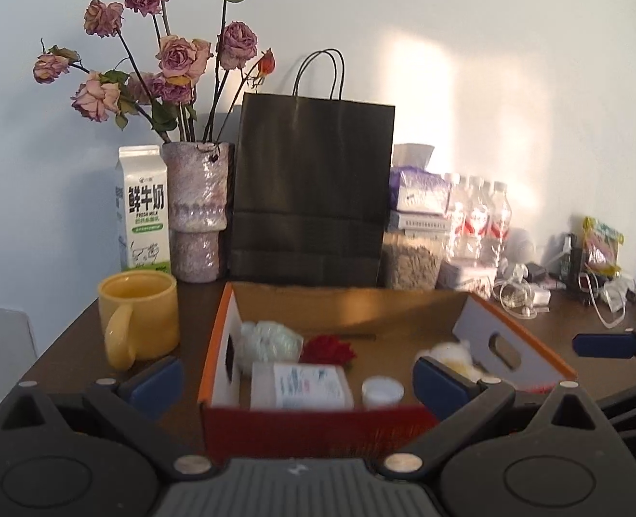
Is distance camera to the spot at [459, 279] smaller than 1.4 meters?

Yes

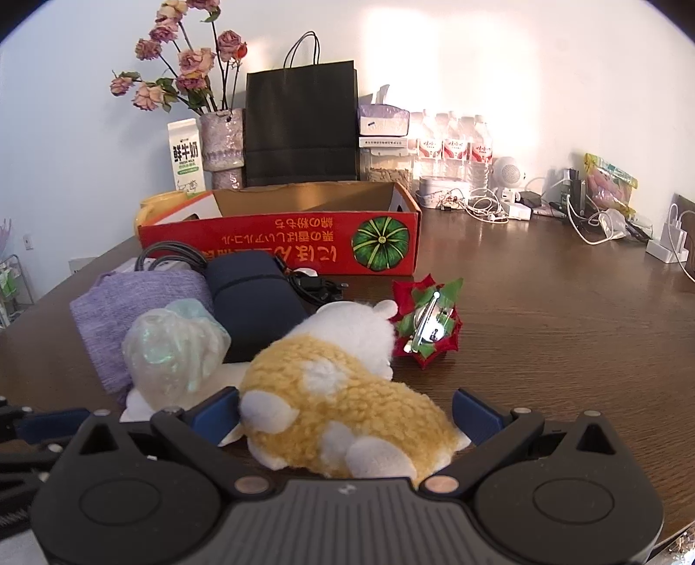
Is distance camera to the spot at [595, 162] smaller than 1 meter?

Yes

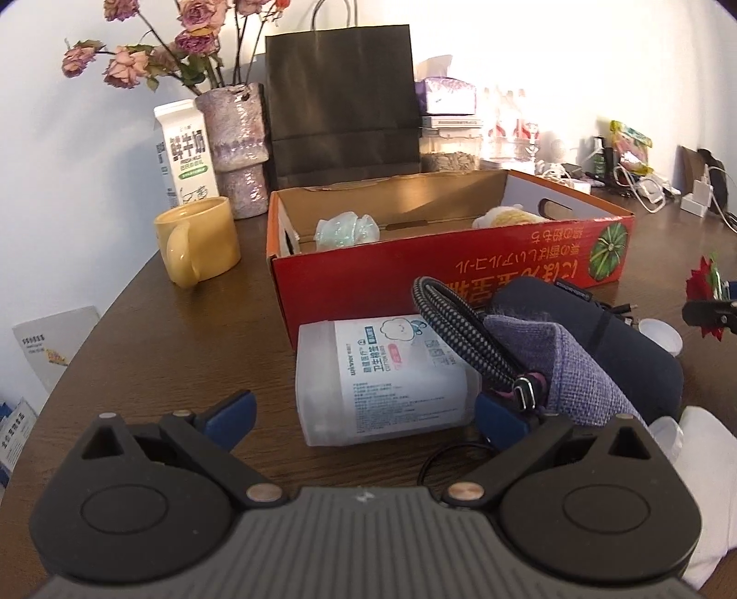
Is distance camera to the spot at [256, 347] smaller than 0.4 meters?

Yes

